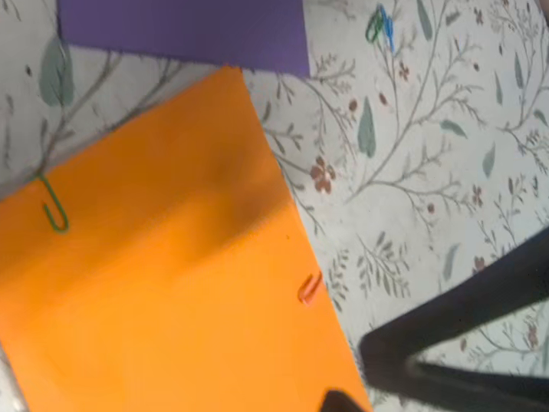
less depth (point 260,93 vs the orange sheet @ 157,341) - the orange sheet @ 157,341
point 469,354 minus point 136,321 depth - 7.5 inches
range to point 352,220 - 12.0 inches
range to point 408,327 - 7.5 inches
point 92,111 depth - 7.2 inches
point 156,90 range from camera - 8.1 inches
